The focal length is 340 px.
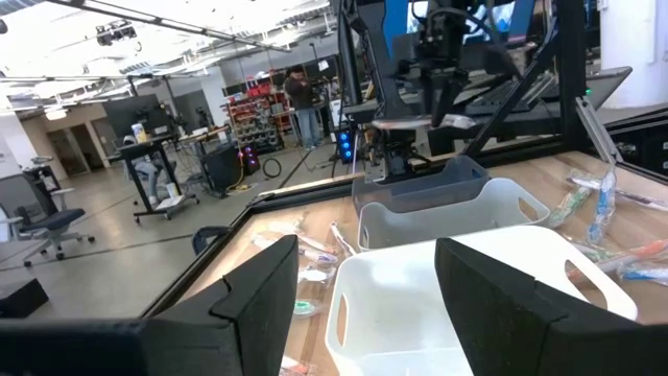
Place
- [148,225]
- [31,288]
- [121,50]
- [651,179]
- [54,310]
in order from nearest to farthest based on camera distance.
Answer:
[651,179] → [54,310] → [31,288] → [148,225] → [121,50]

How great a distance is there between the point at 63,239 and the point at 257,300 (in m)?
4.178

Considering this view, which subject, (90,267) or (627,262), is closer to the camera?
(627,262)

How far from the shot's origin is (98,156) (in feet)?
15.445

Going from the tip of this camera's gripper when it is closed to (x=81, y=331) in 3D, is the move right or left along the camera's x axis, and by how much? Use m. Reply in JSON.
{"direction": "left", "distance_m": 0.037}

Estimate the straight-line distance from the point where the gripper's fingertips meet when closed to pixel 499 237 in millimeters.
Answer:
240

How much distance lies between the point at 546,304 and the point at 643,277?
0.347 m

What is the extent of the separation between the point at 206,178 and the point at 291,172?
0.920 metres

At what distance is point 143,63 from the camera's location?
14.571 feet

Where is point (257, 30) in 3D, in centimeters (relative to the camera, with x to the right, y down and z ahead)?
(-108.4, -218.1, 457.1)

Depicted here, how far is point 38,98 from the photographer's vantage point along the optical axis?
430.3cm

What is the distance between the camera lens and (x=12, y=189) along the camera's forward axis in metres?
3.289

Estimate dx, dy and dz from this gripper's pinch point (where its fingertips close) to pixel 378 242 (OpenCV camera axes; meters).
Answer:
(0.043, 0.048, 0.329)

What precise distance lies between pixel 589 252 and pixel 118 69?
5.391 m

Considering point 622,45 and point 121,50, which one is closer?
point 622,45

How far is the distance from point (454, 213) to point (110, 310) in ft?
7.575

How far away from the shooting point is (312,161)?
3.789 metres

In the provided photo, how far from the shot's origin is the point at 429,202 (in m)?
0.476

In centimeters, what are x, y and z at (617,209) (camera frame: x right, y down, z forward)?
(36.9, 2.4, 43.9)

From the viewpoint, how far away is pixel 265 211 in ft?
2.523

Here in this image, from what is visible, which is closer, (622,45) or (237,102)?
(622,45)

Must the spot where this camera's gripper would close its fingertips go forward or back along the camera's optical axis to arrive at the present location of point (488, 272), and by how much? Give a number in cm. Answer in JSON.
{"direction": "back", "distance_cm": 3.0}

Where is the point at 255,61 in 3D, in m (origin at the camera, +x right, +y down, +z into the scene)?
(-1.142, -1.817, 4.705)

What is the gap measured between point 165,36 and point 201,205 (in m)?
2.552

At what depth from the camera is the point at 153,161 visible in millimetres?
3608

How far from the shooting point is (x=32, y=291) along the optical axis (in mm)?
2440

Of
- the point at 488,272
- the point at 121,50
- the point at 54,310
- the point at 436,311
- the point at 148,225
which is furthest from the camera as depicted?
the point at 121,50
